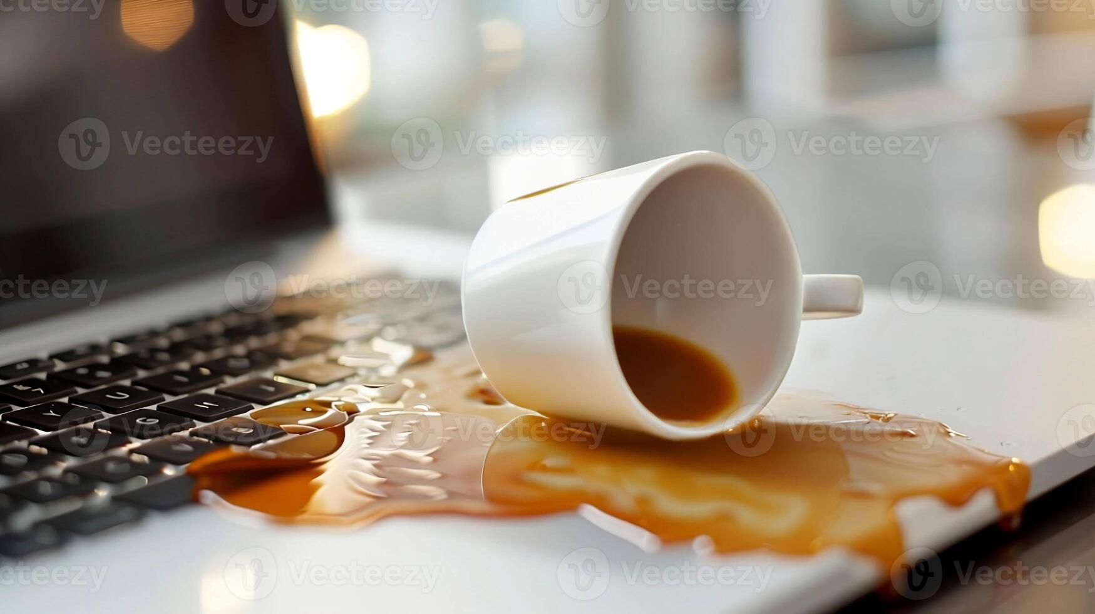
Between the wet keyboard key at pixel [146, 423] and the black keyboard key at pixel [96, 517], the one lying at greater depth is the wet keyboard key.
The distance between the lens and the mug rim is twelve inches.
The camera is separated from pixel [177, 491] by twelve inches.
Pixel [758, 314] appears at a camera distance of fourteen inches.
